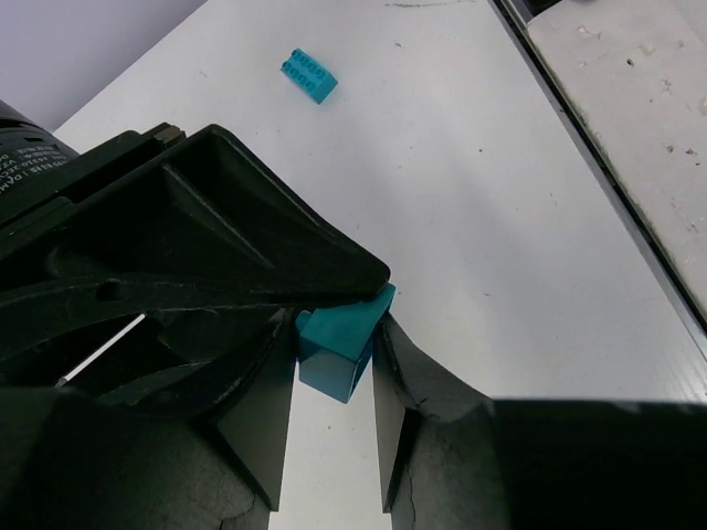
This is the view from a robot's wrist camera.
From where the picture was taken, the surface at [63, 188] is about 12.6cm away.
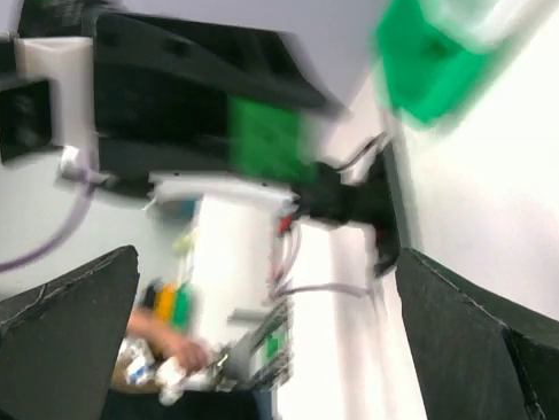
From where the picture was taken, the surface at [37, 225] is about 251.5cm away.
